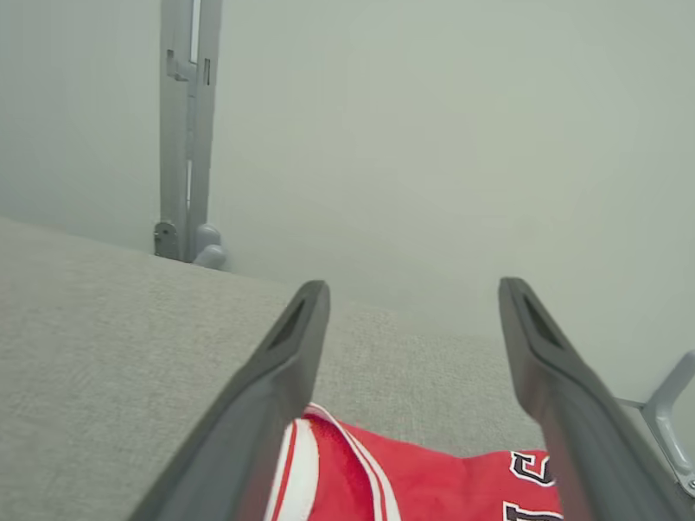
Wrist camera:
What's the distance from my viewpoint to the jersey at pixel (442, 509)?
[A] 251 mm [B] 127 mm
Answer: [A] 251 mm
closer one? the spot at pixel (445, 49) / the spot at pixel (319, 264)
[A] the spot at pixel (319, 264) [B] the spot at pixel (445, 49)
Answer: [B] the spot at pixel (445, 49)
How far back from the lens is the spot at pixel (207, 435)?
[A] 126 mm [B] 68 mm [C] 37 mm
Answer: [B] 68 mm
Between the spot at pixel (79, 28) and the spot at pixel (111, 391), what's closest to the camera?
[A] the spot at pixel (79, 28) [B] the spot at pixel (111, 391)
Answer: [B] the spot at pixel (111, 391)
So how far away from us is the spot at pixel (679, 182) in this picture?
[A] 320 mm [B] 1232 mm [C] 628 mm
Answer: [C] 628 mm
